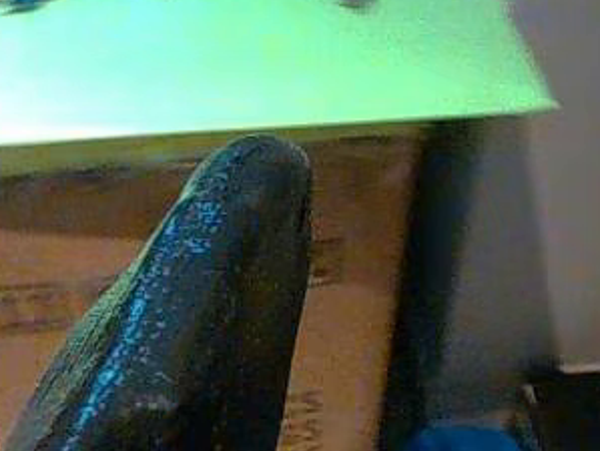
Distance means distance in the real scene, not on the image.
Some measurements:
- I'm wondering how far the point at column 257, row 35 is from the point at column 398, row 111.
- 11.7 centimetres.
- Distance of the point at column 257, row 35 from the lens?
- 53.0 centimetres.
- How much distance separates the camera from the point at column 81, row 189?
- 48.2 centimetres.
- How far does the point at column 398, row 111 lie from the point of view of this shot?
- 47.5 centimetres.
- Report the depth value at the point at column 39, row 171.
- 47.0 centimetres.
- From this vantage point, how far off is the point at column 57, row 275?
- 53.6 centimetres.
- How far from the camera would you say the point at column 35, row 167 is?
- 46.8 centimetres.
